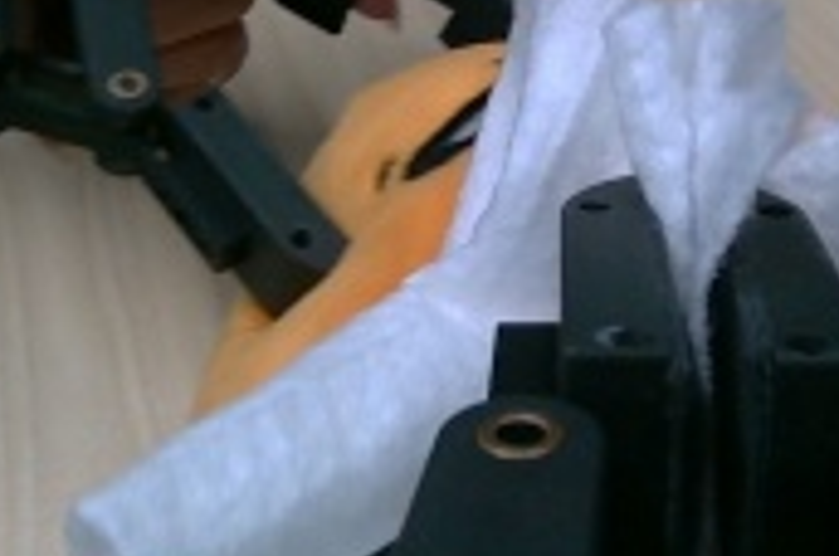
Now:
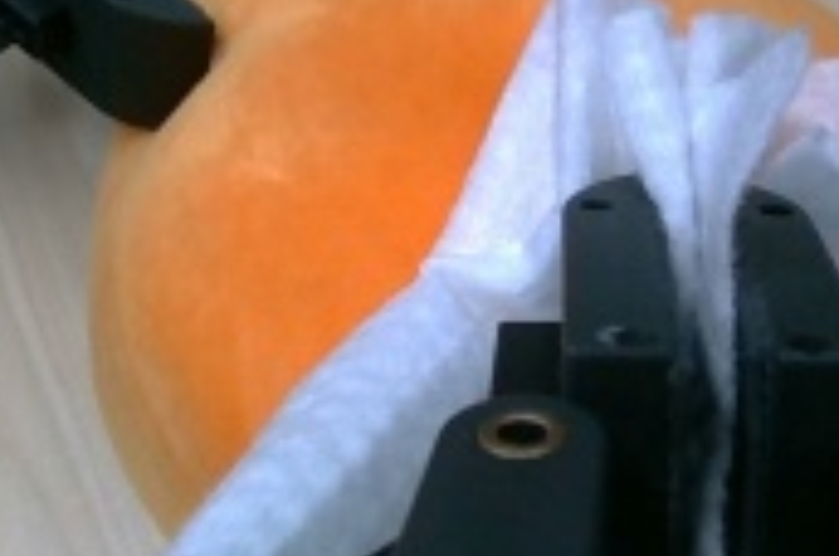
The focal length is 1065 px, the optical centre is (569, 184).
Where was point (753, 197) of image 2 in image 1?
moved
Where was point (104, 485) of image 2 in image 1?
out of view
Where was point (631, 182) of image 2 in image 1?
moved
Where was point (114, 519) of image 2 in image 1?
out of view
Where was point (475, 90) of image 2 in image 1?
hidden
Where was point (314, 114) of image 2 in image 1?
hidden
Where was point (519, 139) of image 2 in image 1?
moved
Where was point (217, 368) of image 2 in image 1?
out of view
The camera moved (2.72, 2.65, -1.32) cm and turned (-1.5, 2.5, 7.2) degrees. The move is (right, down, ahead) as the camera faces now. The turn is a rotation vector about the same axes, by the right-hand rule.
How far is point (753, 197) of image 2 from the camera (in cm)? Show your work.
In image 1: it moved, so can't triangulate
Depth ~ 10.0 cm
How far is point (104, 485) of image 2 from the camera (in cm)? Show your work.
In image 1: out of view, so can't triangulate
Depth ~ 20.2 cm
